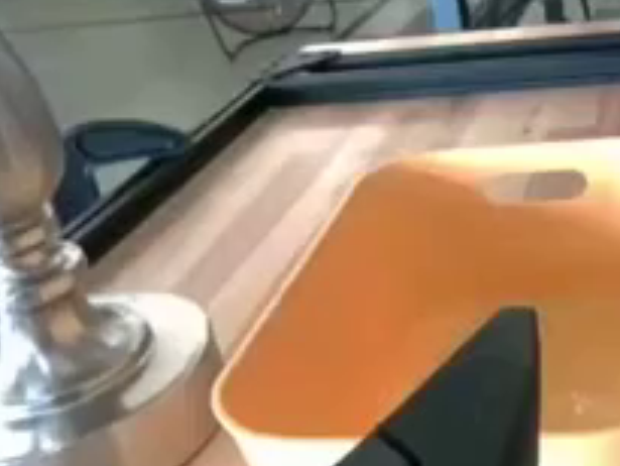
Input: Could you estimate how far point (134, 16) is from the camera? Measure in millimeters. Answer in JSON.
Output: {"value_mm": 4586}
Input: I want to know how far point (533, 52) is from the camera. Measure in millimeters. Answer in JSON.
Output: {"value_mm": 791}
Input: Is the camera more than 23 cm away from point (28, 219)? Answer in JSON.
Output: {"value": true}
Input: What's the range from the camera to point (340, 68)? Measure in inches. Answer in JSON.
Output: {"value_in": 34.9}
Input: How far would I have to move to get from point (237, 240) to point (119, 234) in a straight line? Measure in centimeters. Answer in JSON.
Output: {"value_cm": 8.5}
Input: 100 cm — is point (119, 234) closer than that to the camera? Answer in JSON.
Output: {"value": true}
